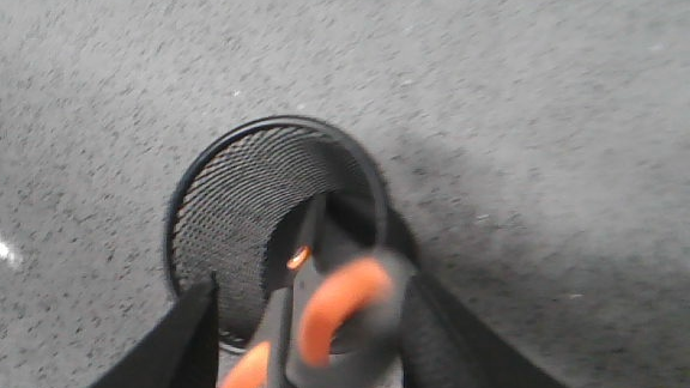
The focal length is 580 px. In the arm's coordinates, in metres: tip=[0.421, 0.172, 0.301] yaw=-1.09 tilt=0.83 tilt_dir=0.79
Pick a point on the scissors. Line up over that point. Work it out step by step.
Scissors: at (324, 343)
Going straight down, the gripper lands at: (370, 346)
Gap right in the picture: about -0.011 m
Gap up in the picture: about 0.000 m
Picture right, in the arm's axes = (cos(yaw), sin(yaw)) = (cos(-1.09), sin(-1.09)) = (0.462, -0.887)
Picture up, in the arm's axes = (-sin(yaw), cos(yaw)) = (0.887, 0.462)
Move = gap right * picture right + gap up * picture up = -0.011 * (0.462, -0.887) + 0.000 * (0.887, 0.462) = (-0.005, 0.010) m
Goal = tip + move = (0.421, 0.172) + (-0.005, 0.010) = (0.416, 0.182) m
Distance to move = sqrt((-0.005)^2 + 0.010^2) = 0.011 m
Lined up to begin with (within 0.02 m)? 0.011 < 0.02, so yes
